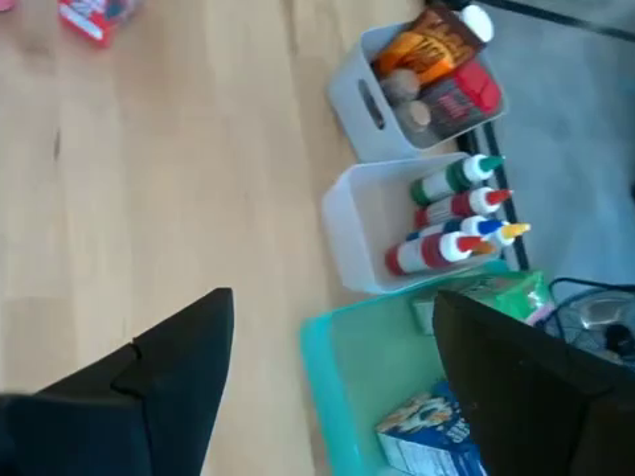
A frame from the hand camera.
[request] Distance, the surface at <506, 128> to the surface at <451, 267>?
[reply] 1.857m.
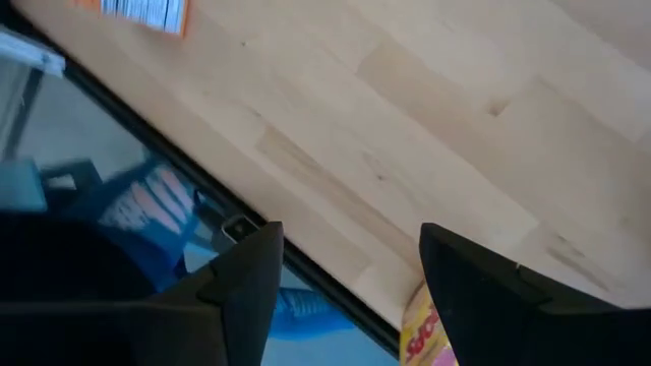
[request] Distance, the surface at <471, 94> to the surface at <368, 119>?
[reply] 0.096m.
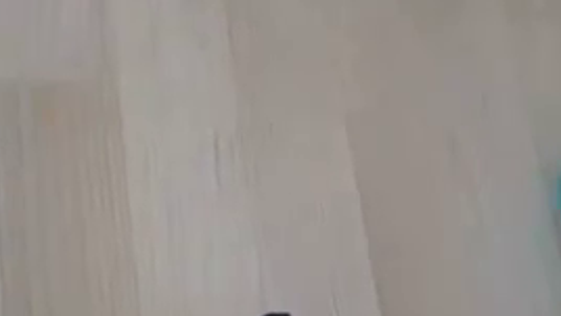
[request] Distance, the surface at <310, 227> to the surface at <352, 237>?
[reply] 0.018m.
